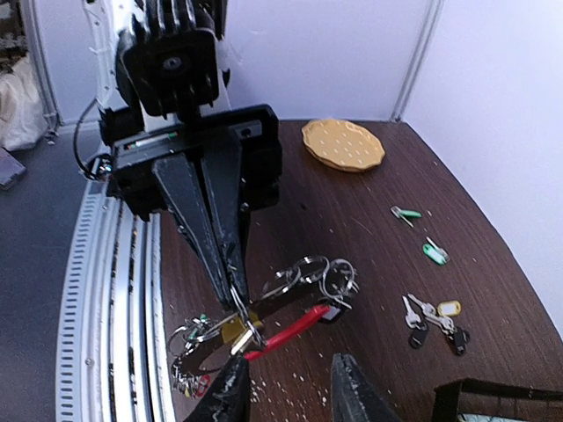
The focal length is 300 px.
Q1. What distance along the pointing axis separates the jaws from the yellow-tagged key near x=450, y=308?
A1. 0.260 metres

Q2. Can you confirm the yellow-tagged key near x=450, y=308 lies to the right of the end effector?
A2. yes

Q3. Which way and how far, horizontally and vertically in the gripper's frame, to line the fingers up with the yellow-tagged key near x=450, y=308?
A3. right: 0.271 metres, then down: 0.230 metres

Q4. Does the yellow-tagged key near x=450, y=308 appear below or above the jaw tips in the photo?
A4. above

